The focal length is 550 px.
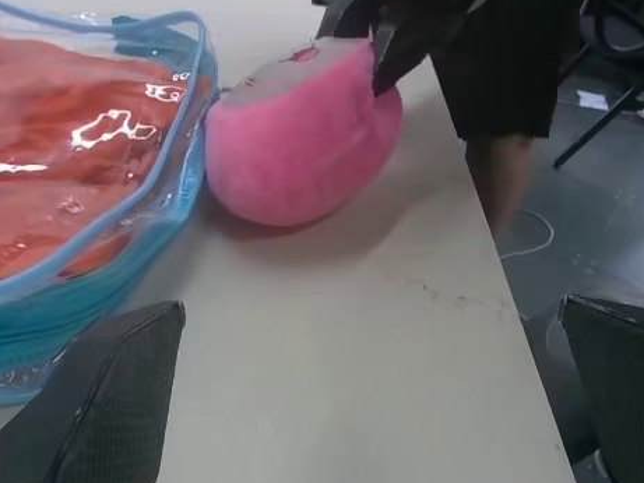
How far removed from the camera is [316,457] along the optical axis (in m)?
0.16

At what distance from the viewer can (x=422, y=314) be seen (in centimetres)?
21.7

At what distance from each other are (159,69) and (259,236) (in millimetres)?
107

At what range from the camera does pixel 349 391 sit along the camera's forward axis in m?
0.18

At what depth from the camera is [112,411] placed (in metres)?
0.07

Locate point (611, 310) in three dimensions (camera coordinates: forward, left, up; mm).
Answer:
(87, -46, -11)

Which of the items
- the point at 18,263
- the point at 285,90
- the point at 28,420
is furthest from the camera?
the point at 285,90

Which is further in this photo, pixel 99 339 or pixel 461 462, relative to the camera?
pixel 461 462

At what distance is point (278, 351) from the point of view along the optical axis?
7.51 inches

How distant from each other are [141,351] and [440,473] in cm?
11.7

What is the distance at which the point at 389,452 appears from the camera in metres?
0.16

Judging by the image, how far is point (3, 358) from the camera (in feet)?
0.51

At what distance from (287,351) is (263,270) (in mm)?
44

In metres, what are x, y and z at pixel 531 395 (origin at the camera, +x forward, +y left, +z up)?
(0.192, -0.074, -0.055)

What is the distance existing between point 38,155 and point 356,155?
0.414 ft

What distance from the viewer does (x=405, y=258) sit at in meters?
0.24

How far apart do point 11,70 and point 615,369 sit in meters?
0.27

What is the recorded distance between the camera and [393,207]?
0.28m

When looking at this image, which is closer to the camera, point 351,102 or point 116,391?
point 116,391

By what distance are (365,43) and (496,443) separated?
0.17 m

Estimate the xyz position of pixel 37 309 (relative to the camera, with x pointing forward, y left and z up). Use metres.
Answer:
(0.155, 0.082, -0.020)

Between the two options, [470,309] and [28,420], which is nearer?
[28,420]

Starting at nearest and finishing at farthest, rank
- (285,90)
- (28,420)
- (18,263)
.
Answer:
(28,420)
(18,263)
(285,90)
